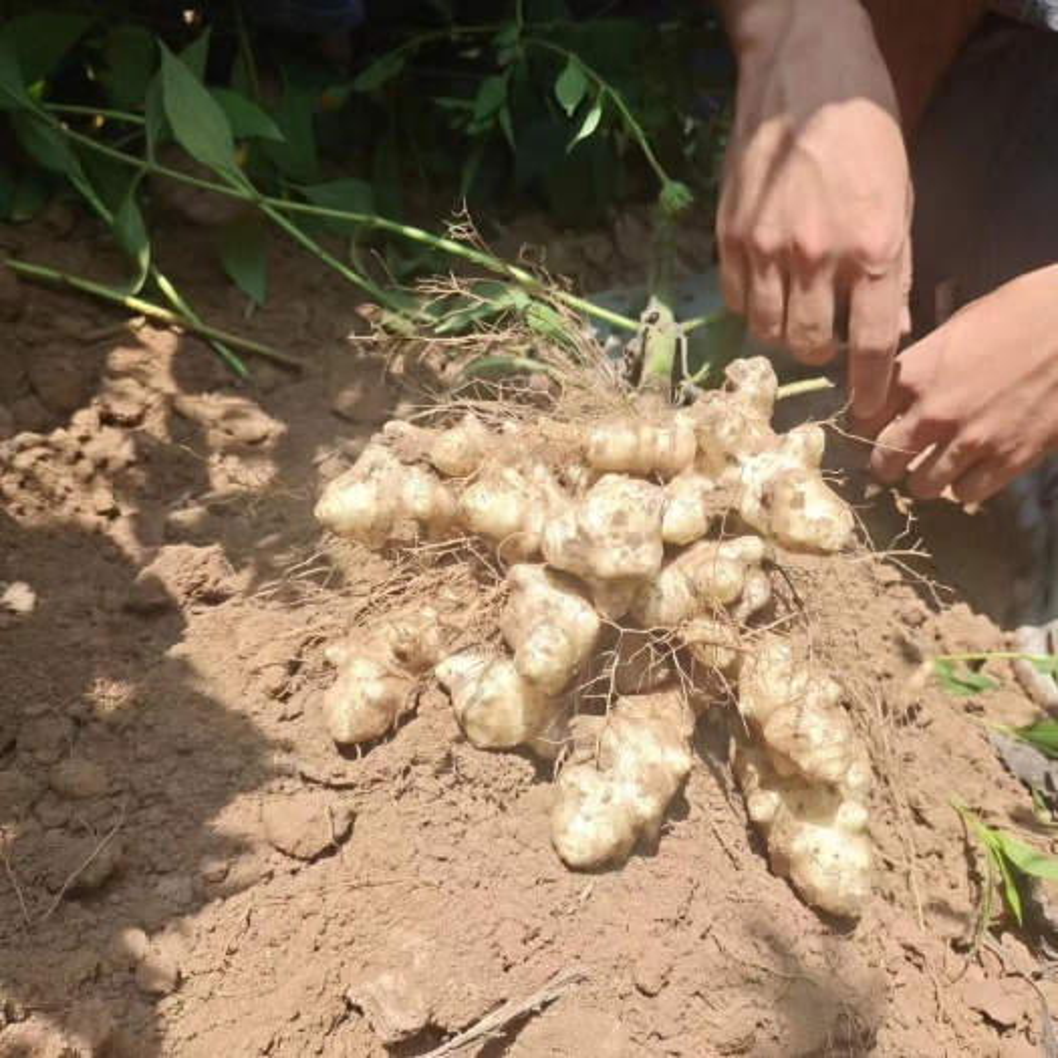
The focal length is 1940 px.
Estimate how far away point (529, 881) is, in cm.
99.7
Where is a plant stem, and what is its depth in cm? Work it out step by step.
Pixel: (365, 224)
Endpoints: (63, 131), (635, 321)
Span in pixels = √((635 − 63)² + (321 − 131)²) = 603 px
Actual span ≈ 38.3 cm
Depth = focal length × actual span ÷ span in pixels = 1940 × 38.3 ÷ 603 = 123.2 cm
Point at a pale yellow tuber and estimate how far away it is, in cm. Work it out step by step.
Pixel: (621, 778)
Endpoints: (569, 865), (676, 690)
Span in pixels = √((676 − 569)² + (865 − 690)²) = 205 px
Actual span ≈ 10.6 cm
Depth = focal length × actual span ÷ span in pixels = 1940 × 10.6 ÷ 205 = 100.3 cm
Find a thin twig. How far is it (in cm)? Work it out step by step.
Pixel: (150, 311)
Endpoints: (7, 260), (301, 365)
Span in pixels = √((301 − 7)² + (365 − 260)²) = 312 px
Actual span ≈ 20.7 cm
Depth = focal length × actual span ÷ span in pixels = 1940 × 20.7 ÷ 312 = 128.7 cm
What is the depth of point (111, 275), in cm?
131.6
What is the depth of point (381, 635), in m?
1.057
